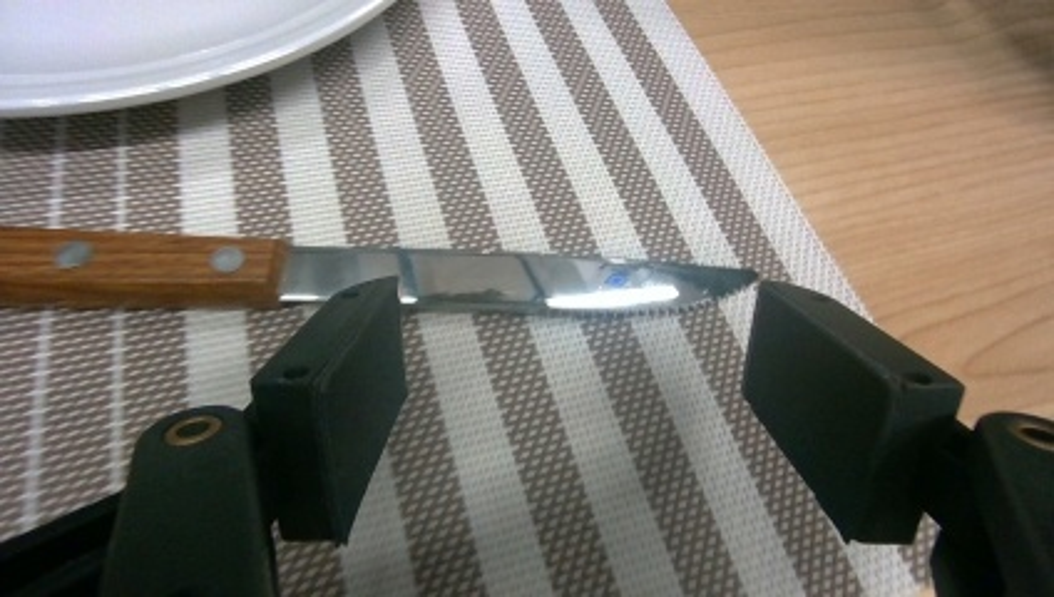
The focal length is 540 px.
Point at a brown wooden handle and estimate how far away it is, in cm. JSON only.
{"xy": [68, 267], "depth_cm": 10.4}
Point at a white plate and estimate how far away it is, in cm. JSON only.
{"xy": [98, 55], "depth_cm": 13.2}
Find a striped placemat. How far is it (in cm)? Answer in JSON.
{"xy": [498, 125], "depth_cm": 14.5}
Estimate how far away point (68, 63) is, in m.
0.127
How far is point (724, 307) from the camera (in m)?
0.128
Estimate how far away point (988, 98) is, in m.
0.182
